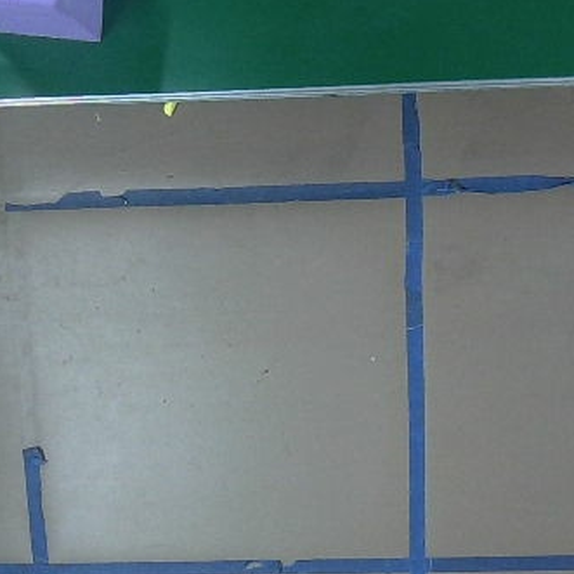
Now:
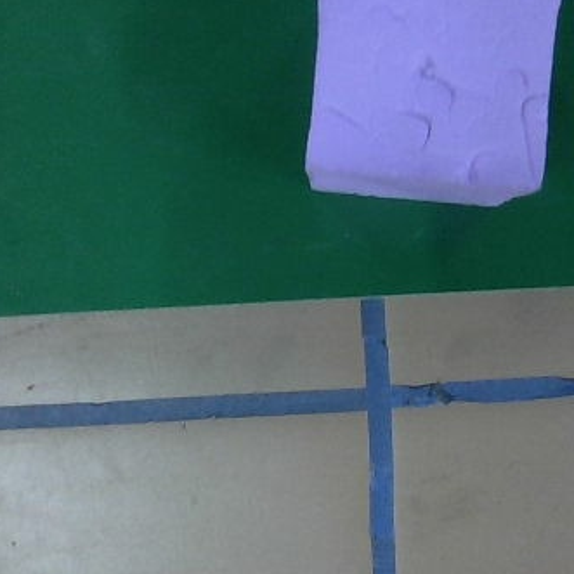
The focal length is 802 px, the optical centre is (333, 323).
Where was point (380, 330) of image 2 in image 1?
[415, 138]
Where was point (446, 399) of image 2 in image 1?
[461, 190]
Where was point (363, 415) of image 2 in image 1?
[402, 200]
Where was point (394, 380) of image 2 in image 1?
[425, 175]
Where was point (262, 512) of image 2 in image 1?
[329, 269]
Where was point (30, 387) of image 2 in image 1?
[170, 175]
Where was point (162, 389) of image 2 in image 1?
[261, 178]
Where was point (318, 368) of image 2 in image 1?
[371, 165]
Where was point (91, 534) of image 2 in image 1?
[207, 283]
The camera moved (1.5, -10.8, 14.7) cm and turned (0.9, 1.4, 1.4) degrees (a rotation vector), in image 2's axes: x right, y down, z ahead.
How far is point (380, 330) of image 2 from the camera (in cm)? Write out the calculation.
Match in image 1: (415, 138)
Lens distortion: small
Without the rotation = (415, 138) rotated by (-0.9, -1.4, -1.4) degrees = (391, 150)
Parallax in y = 150 - 330 = -180 px
Pixels from centre = 150 - 323 = -173 px
Depth = (focal length * move down - pixels from centre * move ahead) / parallax = (802 * (-10.8) - (-173) * 14.7) / (-180) = (-8661.6 - (-2543.1)) / (-180) = -6118.5 / (-180) = 34.0 cm
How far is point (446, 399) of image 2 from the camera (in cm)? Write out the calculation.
Match in image 1: (461, 190)
Lens distortion: small
Without the rotation = (461, 190) rotated by (-0.9, -1.4, -1.4) degrees = (438, 201)
Parallax in y = 201 - 399 = -198 px
Pixels from centre = 201 - 323 = -122 px
Depth = (focal length * move down - pixels from centre * move ahead) / parallax = (802 * (-10.8) - (-122) * 14.7) / (-198) = (-8661.6 - (-1793.4)) / (-198) = -6868.2 / (-198) = 34.7 cm
